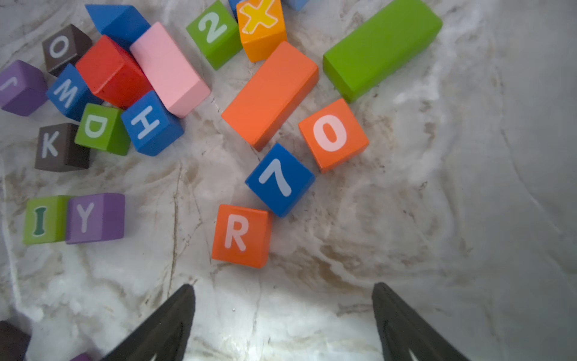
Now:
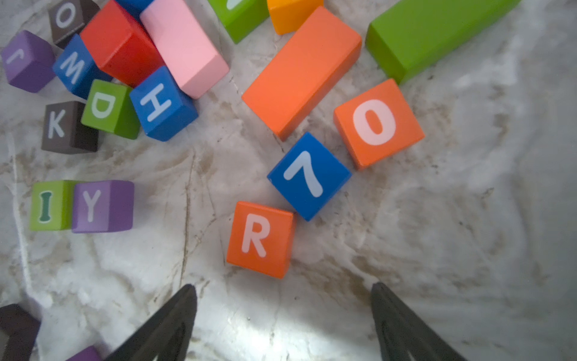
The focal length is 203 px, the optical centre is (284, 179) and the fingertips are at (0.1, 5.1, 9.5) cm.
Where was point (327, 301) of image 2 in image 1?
[301, 287]
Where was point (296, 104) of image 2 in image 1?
[268, 119]
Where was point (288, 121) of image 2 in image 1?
[262, 134]
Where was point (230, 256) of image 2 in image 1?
[214, 252]
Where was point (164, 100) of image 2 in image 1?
[153, 120]
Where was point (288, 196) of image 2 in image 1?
[264, 197]
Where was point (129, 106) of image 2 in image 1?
[120, 126]
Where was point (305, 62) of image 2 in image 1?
[273, 85]
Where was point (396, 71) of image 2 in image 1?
[346, 92]
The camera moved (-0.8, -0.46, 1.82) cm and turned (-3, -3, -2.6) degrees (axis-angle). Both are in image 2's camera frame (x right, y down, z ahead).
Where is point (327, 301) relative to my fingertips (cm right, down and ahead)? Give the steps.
Same point in image 1: (301, 287)
Lens distortion: small
Without the rotation = (301, 287) rotated by (3, 3, 2.6) degrees = (307, 275)
Shift in y = 275 - 301 = -26 px
Pixels from centre = 275 - 179 = 96 px
Depth = (focal length · move down - pixels from centre · move ahead) / shift = (203 · (-0.46) - 96 · 1.82) / (-26) = (-93.38 - 174.72) / (-26) = -268.1 / (-26) = 10.3 cm
Right of the camera ≈ 2.2 cm
Down from the camera ≈ 5.8 cm
Offset = (right, down, depth) - fingertips = (2.2, 5.8, 10.3) - (0.1, 5.1, 9.5) = (2.1, 0.7, 0.8) cm
Between the fingers? maybe
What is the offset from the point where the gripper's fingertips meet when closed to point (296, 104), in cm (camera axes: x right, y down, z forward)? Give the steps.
Same point in image 1: (268, 119)
Lens distortion: small
Without the rotation = (268, 119) rotated by (3, 3, 2.6) degrees = (281, 107)
Shift in x = 281 - 296 = -15 px
Pixels from centre = 281 - 284 = -3 px
Depth = (focal length · move right - pixels from centre · move ahead) / shift = (203 · (-0.8) - (-3) · 1.82) / (-15) = (-162.4 - (-5.46)) / (-15) = -156.94 / (-15) = 10.5 cm
Right of the camera ≈ 0.6 cm
Down from the camera ≈ -3.6 cm
Offset = (right, down, depth) - fingertips = (0.6, -3.6, 10.5) - (0.1, 5.1, 9.5) = (0.5, -8.7, 1.0) cm
Between the fingers? no
